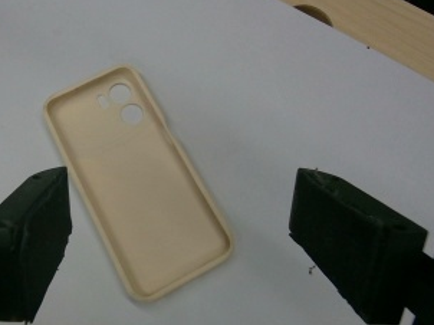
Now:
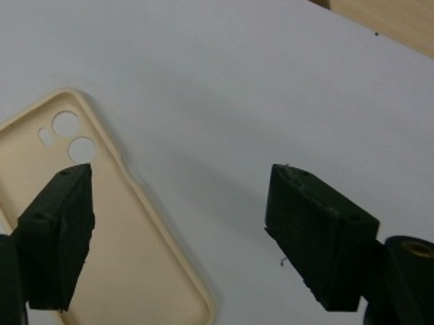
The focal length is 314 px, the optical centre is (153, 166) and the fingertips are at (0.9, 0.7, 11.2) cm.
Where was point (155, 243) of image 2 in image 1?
[187, 190]
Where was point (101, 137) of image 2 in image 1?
[148, 105]
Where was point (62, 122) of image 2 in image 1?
[117, 92]
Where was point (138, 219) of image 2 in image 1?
[174, 170]
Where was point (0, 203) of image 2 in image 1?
[65, 148]
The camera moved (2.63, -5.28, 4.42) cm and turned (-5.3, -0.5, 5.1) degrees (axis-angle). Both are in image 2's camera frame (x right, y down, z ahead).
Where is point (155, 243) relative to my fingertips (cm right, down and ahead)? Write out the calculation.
In image 1: (187, 190)
Lens distortion: small
Without the rotation = (187, 190) rotated by (5.3, 0.5, -5.1) degrees = (190, 158)
Disparity in y = 158 - 243 = -85 px
Pixels from centre = 158 - 166 = -8 px
Depth = (focal length × move down - pixels from centre × move ahead) / disparity = (314 × (-5.28) - (-8) × 4.42) / (-85) = (-1657.92 - (-35.36)) / (-85) = -1622.56 / (-85) = 19.1 cm
Right of the camera = (x - centre x) × depth / focal length = (155 - 153) × 19.1 / 314 = 0.1 cm
Down from the camera = (y - centre y) × depth / focal length = (243 - 166) × 19.1 / 314 = 4.7 cm
Offset = (right, down, depth) - fingertips = (0.1, 4.7, 19.1) - (0.9, 0.7, 11.2) = (-0.8, 4.0, 7.9) cm
If I closed now, would that point be between the fingertips? no
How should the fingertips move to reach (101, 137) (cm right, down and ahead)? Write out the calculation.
In image 1: (148, 105)
Lens distortion: small
Without the rotation = (148, 105) rotated by (5.3, 0.5, -5.1) degrees = (144, 75)
Disparity in y = 75 - 137 = -62 px
Pixels from centre = 75 - 166 = -91 px
Depth = (focal length × move down - pixels from centre × move ahead) / disparity = (314 × (-5.28) - (-91) × 4.42) / (-62) = (-1657.92 - (-402.22)) / (-62) = -1255.7 / (-62) = 20.3 cm
Right of the camera = (x - centre x) × depth / focal length = (101 - 153) × 20.3 / 314 = -3.4 cm
Down from the camera = (y - centre y) × depth / focal length = (137 - 166) × 20.3 / 314 = -1.9 cm
Offset = (right, down, depth) - fingertips = (-3.4, -1.9, 20.3) - (0.9, 0.7, 11.2) = (-4.3, -2.6, 9.1) cm
If I closed now, would that point be between the fingertips? no
